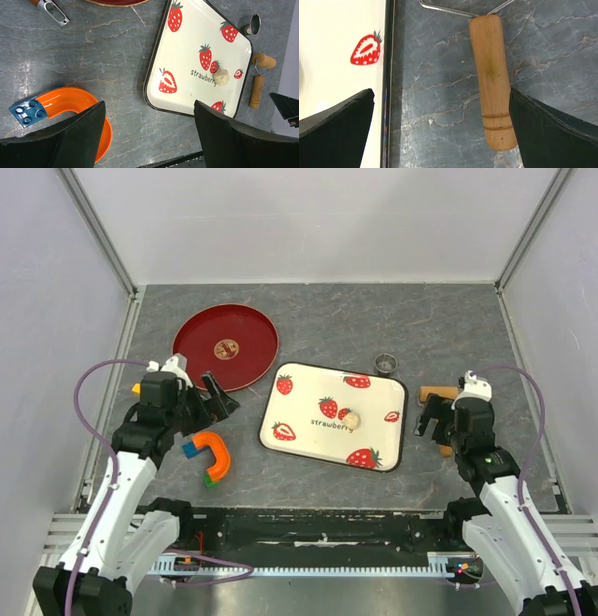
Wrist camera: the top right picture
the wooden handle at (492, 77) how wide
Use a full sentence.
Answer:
A grasp on the wooden handle at (492, 77) requires a jaw opening of about 1.0 in.
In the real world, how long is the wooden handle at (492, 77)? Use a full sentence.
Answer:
The estimate for the length of the wooden handle at (492, 77) is 4.5 in.
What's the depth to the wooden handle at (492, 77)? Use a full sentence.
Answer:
The photo places the wooden handle at (492, 77) at a depth of 7.6 in.
